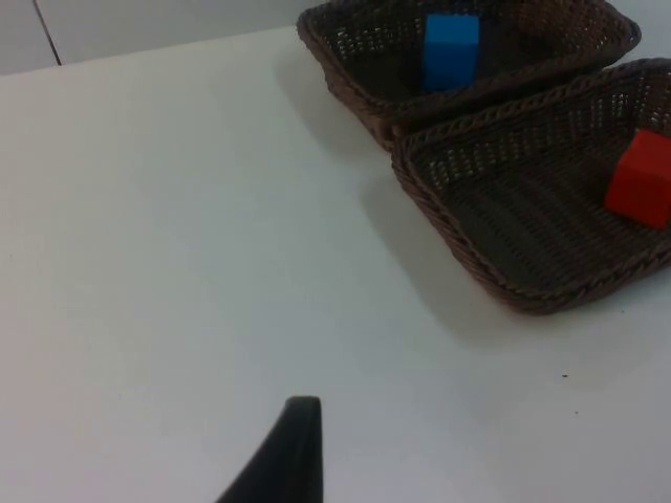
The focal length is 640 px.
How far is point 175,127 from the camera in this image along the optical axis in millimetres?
631

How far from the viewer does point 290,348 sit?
46.2 centimetres

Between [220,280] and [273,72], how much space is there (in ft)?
0.94

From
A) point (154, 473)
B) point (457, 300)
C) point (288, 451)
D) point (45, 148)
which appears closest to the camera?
point (288, 451)

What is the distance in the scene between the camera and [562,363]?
452 millimetres

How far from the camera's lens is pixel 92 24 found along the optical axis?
0.68 metres

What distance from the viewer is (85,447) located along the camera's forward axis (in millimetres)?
416

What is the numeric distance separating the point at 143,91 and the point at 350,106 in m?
0.22

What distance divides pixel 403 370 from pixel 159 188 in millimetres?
278

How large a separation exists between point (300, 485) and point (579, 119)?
55.2 cm

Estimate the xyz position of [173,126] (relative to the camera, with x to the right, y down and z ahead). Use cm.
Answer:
(-16.2, -13.4, 63.1)

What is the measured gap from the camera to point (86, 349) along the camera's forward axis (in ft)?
1.52

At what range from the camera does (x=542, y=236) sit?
0.51 meters

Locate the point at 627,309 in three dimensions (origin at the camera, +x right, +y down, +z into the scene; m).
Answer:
(0.214, 0.034, 0.481)

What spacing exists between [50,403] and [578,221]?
16.36 inches

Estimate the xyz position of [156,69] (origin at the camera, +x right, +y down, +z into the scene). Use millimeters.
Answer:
(-196, -208, 695)

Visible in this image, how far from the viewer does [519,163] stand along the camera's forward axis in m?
0.56

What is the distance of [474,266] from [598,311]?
11.8cm

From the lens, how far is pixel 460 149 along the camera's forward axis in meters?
0.53

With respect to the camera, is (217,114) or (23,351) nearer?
(23,351)

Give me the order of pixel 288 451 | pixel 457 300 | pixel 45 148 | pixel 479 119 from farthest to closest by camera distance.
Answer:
pixel 45 148 → pixel 479 119 → pixel 457 300 → pixel 288 451

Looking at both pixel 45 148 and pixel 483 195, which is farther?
pixel 45 148

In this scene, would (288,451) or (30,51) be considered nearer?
(288,451)
